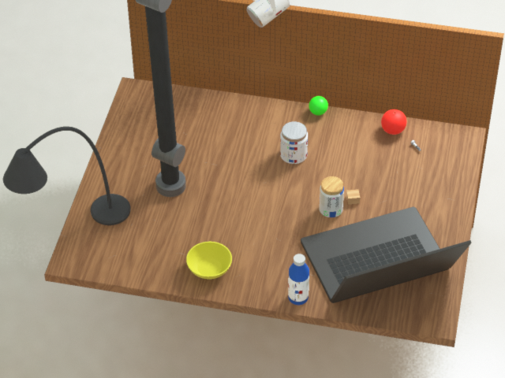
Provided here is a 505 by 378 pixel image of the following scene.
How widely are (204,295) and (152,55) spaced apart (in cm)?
65.7

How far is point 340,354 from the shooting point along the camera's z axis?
4.515m

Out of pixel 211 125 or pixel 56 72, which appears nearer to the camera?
pixel 211 125

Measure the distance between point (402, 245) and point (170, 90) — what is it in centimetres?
76.3

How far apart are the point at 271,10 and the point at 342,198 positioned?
0.611 m

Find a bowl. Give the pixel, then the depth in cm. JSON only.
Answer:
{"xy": [209, 260], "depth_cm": 397.6}

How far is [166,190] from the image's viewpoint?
13.498 feet

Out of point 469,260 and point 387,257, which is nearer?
point 387,257

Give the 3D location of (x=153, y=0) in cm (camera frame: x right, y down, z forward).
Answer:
(-24.3, -46.4, 359.3)

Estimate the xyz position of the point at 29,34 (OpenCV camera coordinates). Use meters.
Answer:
(-0.842, -0.586, 5.529)

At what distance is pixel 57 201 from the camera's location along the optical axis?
4.952m

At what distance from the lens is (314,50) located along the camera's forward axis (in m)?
4.428

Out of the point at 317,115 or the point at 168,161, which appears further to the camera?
the point at 317,115

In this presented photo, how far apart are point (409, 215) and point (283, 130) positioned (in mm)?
435

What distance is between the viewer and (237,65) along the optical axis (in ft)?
14.898

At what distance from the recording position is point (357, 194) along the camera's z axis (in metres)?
4.106

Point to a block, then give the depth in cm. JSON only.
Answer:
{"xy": [353, 197], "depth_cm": 410.0}

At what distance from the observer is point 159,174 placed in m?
4.151

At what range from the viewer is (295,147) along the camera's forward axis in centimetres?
416.5
